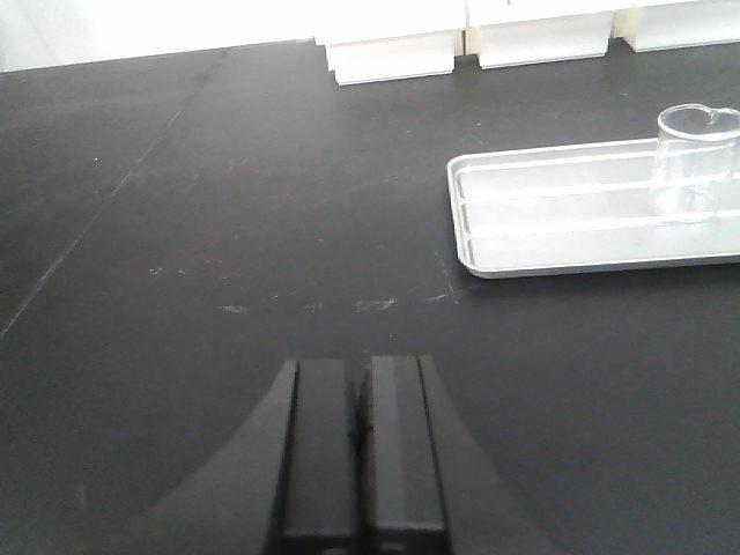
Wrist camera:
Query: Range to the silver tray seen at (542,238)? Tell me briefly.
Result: About 14.1 inches.
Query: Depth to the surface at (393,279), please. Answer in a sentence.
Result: It's 13.7 inches away.
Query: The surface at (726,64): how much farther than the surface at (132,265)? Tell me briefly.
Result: Roughly 4.9 inches.
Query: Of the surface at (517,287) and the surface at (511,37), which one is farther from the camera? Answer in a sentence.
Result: It would be the surface at (511,37).
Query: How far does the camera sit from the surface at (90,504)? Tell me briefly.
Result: Approximately 10.0 inches.
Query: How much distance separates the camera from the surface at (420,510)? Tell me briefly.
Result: Estimated at 3.0 inches.
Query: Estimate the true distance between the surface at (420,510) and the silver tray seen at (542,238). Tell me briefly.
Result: Roughly 12.0 inches in a straight line.
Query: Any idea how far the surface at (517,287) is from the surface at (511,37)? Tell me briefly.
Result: ~13.5 inches
